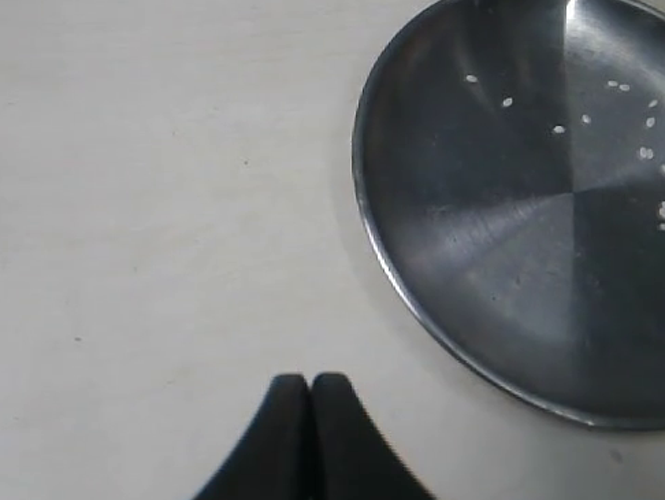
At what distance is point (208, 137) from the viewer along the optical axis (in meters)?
0.276

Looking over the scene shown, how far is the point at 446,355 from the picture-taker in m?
0.262

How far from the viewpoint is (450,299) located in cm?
26.6

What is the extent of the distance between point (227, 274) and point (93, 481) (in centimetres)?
8.5

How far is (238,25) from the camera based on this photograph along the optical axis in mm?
300

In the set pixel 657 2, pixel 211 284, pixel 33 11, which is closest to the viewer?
pixel 211 284

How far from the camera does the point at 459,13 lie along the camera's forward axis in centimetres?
31.0

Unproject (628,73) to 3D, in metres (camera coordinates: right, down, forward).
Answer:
(0.140, -0.084, 0.329)

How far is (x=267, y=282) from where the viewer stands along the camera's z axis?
258 millimetres

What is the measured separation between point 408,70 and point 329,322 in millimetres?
120

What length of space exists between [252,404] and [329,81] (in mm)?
145

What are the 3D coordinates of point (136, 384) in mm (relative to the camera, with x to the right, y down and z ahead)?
(-69, 47, 233)

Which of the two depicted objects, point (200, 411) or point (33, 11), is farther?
point (33, 11)

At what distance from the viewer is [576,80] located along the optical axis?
323 mm

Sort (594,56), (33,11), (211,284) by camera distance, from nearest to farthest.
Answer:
(211,284)
(33,11)
(594,56)

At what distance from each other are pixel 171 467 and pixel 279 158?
0.419 feet

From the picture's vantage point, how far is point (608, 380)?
0.872ft

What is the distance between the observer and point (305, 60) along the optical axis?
30.0cm

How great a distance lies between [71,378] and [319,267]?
9.9cm

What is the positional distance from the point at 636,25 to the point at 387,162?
0.487 feet

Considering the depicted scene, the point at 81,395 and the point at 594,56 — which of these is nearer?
the point at 81,395

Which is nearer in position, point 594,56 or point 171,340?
point 171,340

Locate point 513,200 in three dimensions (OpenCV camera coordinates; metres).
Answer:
(0.078, -0.021, 0.293)
